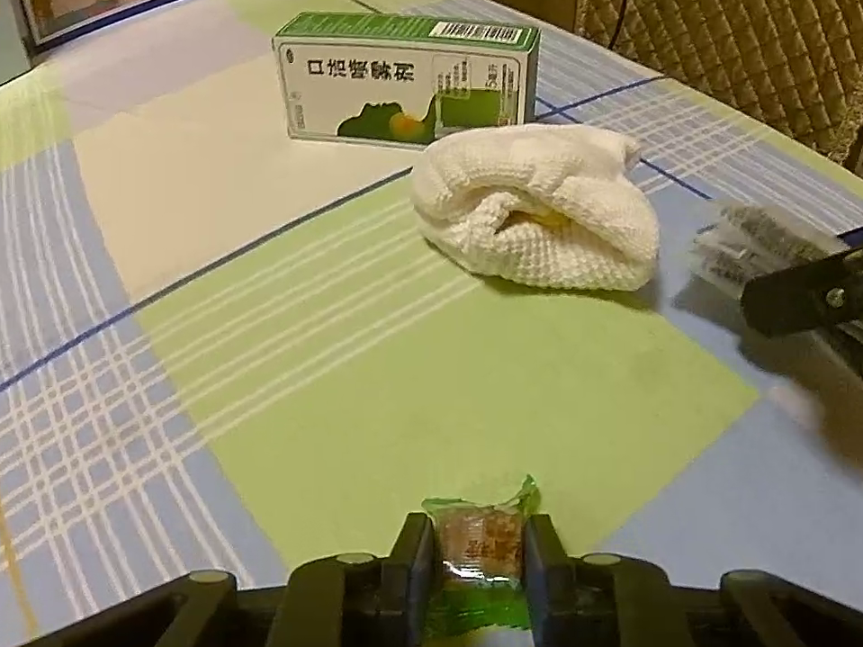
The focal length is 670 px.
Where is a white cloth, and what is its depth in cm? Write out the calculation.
Position in the image: (526, 203)
Opposite edges: (534, 124), (534, 286)
Size in pixels = 286 - 124 = 162 px
True size ~ 5.6 cm
Distance = focal length * true size / size in pixels = 670 * 5.6 / 162 = 23.2 cm
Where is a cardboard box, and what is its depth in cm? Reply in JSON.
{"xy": [356, 77], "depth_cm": 27.5}
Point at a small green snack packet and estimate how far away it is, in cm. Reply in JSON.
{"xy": [481, 541], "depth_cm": 14.4}
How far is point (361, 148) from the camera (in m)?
0.301
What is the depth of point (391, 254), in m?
0.251
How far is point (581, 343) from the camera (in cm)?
22.2
